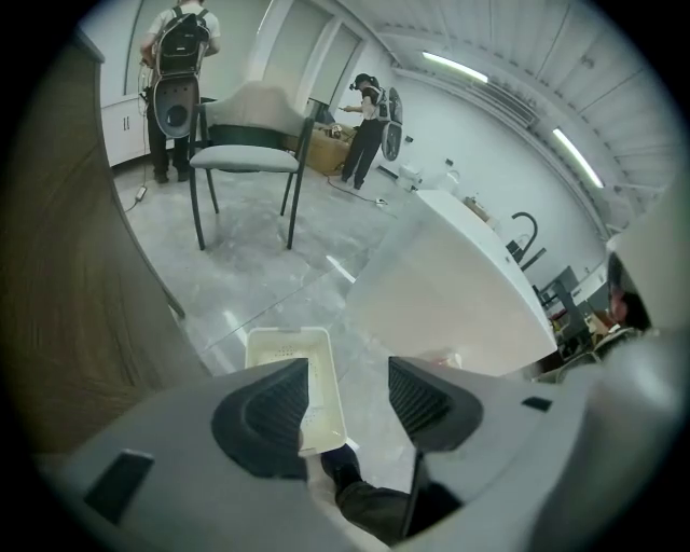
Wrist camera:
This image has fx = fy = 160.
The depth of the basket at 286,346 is 51.4 cm.
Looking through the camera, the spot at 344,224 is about 127.3 cm away.
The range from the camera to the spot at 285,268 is 78.9 cm.
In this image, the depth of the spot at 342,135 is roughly 171.6 cm.
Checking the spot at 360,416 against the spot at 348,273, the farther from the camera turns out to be the spot at 348,273.
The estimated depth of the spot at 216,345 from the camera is 46.4 cm.
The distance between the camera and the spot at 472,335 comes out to 47.1 cm.
